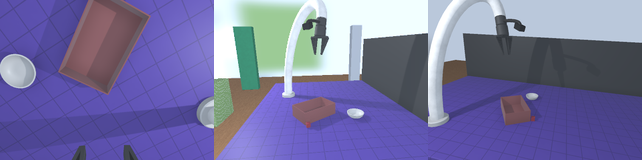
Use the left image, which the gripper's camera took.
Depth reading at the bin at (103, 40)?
approximately 0.406 m
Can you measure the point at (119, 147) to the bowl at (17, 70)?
approximately 0.350 m
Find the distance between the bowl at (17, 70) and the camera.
approximately 0.421 m
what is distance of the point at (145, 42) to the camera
approximately 0.412 m
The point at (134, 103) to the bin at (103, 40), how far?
approximately 0.183 m
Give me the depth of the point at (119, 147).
approximately 0.496 m
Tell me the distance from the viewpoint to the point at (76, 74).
approximately 0.404 m
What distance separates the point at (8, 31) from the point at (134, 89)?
approximately 0.334 m
